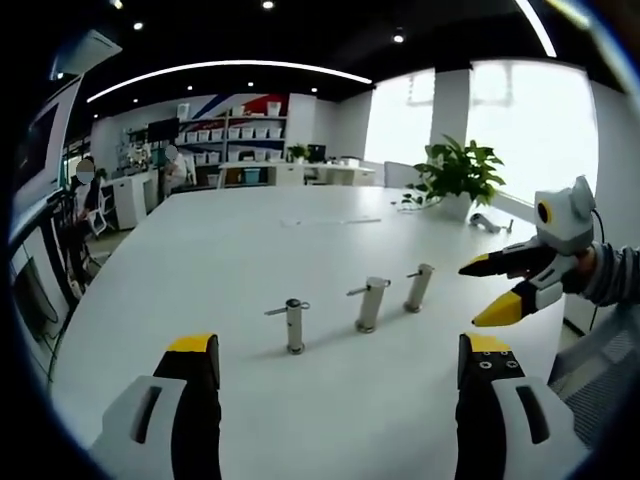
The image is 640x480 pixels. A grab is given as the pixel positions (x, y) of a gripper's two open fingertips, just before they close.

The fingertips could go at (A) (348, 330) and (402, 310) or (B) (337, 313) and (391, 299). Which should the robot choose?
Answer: B

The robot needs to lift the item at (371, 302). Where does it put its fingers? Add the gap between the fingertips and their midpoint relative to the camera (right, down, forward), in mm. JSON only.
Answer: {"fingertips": [[356, 299], [379, 314]], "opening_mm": 32, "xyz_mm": [36, 65, 214]}

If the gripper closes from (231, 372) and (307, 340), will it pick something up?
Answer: No

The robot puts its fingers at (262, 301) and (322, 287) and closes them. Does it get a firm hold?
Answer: No

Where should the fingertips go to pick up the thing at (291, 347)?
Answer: [[265, 323], [311, 334]]

